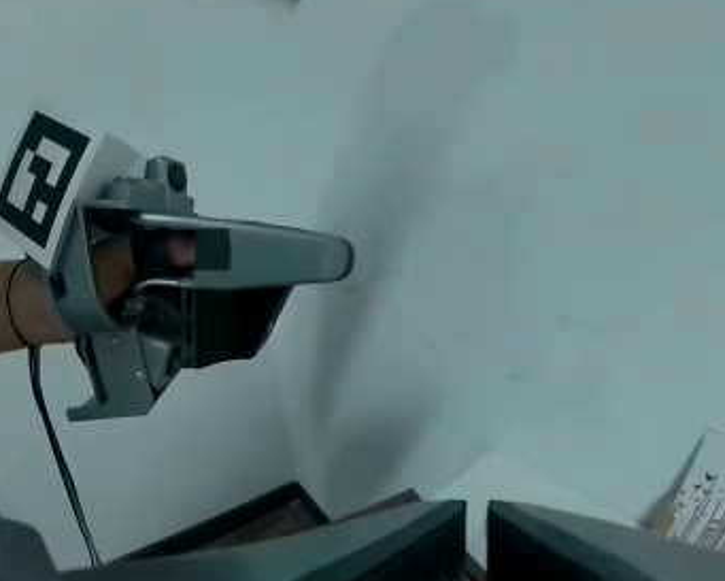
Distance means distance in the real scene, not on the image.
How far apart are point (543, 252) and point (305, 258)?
0.23 meters

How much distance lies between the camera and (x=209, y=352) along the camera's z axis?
7.97 inches

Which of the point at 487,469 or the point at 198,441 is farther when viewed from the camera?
the point at 198,441

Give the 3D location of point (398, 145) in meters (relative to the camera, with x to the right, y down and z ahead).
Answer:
(0.042, -0.207, 0.457)

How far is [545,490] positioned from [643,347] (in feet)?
0.63

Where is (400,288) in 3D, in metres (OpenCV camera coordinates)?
(0.054, -0.004, 0.467)

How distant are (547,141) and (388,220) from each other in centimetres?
25.6

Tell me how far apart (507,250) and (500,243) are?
0.036 feet

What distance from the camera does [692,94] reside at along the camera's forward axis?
153mm

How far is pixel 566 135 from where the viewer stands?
0.25 meters

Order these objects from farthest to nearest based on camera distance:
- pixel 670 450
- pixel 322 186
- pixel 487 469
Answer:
pixel 322 186
pixel 487 469
pixel 670 450

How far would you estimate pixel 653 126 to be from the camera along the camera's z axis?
0.18 metres

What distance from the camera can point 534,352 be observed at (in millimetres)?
295

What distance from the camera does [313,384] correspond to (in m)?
0.77

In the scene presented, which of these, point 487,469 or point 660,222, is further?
point 487,469

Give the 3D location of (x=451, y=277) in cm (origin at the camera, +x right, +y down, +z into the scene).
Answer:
(10.7, -1.8, 38.8)

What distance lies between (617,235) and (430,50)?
13.94 inches

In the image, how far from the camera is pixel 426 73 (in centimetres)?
40.5

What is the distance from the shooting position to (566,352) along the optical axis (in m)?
0.26

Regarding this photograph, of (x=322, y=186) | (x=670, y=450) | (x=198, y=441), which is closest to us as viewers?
(x=670, y=450)

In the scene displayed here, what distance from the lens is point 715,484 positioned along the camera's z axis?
4.93 inches

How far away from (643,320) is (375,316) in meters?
0.39

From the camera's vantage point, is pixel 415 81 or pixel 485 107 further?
pixel 415 81
